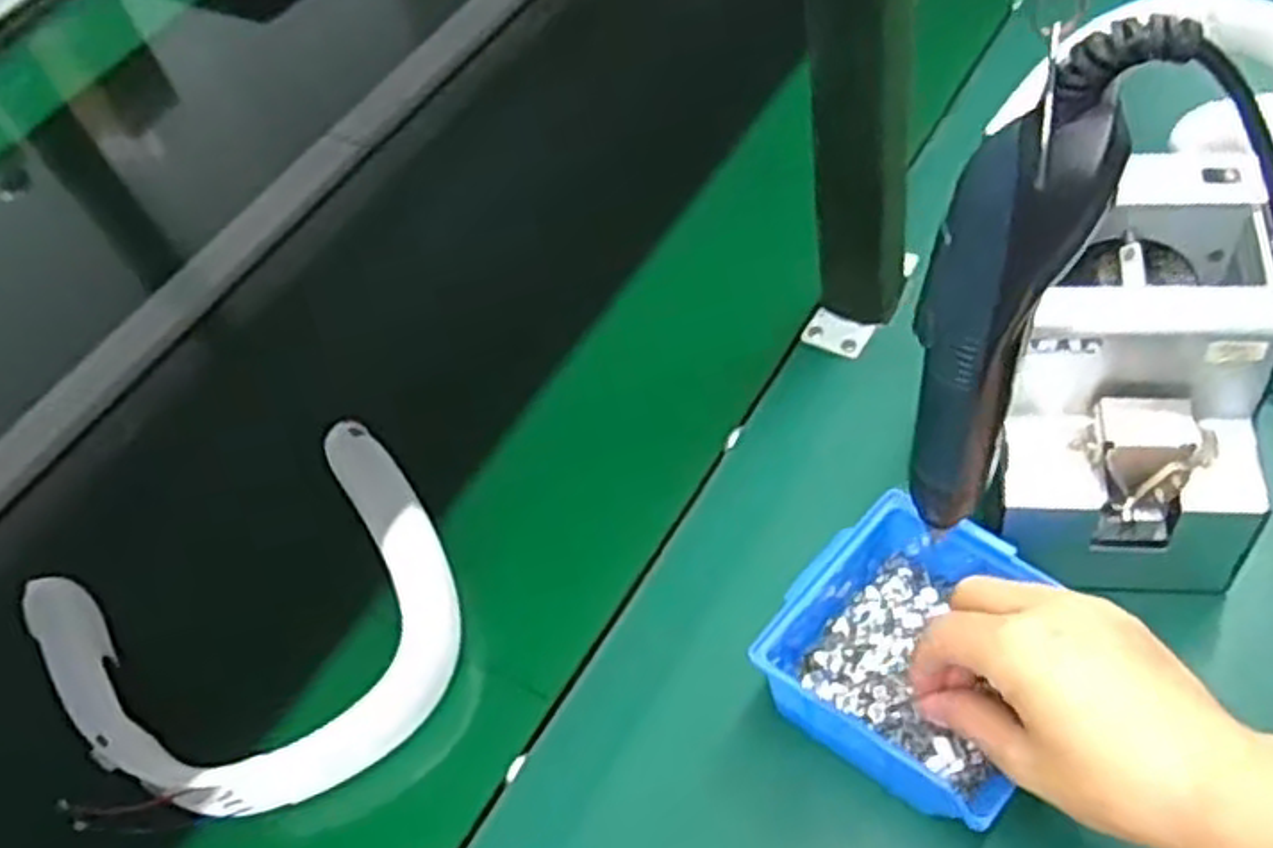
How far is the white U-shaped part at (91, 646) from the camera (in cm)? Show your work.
Endpoints: (78, 736), (444, 548)
Real span ≈ 22.5 cm
Span in the image = √((444 − 78)² + (736 − 548)²) = 411 px
Focal length ≈ 1060 px
Distance = focal length × real span ÷ span in the image = 1060 × 22.5 ÷ 411 = 58.0 cm
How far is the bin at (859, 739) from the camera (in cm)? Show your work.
Endpoints: (755, 639), (1007, 806)
Real span ≈ 14.9 cm
Span in the image = √((1007 − 755)² + (806 − 639)²) = 302 px
Distance = focal length × real span ÷ span in the image = 1060 × 14.9 ÷ 302 = 52.3 cm
